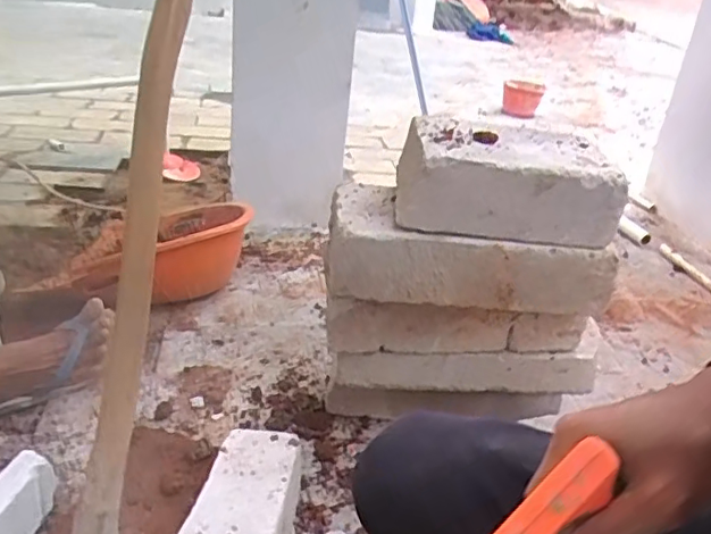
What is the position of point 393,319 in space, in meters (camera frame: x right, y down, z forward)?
(0.053, 0.073, 0.908)

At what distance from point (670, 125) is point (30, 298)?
2.074 meters

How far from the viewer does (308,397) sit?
1.134 metres

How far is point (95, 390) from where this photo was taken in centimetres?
108.0

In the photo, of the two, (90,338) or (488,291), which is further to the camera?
(90,338)

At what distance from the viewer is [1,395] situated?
104.2cm

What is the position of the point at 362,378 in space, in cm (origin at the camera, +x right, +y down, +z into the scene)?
(1.1, 16.8, 98.4)

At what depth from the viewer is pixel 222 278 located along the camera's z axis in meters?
1.454

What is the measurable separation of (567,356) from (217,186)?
1.547 m

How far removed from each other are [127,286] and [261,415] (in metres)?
0.480

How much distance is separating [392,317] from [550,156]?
12.12 inches

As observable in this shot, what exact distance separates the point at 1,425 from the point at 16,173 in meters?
1.334

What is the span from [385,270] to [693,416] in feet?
1.780

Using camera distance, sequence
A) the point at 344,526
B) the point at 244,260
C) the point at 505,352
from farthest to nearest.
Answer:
the point at 244,260 > the point at 505,352 > the point at 344,526

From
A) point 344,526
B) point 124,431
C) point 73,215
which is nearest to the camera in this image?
point 124,431

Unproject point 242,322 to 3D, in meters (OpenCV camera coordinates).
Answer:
(-0.229, 0.112, 1.328)

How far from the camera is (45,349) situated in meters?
1.066

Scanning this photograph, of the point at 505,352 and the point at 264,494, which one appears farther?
the point at 505,352

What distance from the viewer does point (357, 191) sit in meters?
0.956

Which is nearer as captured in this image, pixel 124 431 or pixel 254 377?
pixel 124 431

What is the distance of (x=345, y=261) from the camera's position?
0.843 meters

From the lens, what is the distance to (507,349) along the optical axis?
99.1 cm

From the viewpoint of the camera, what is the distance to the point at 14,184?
2025mm
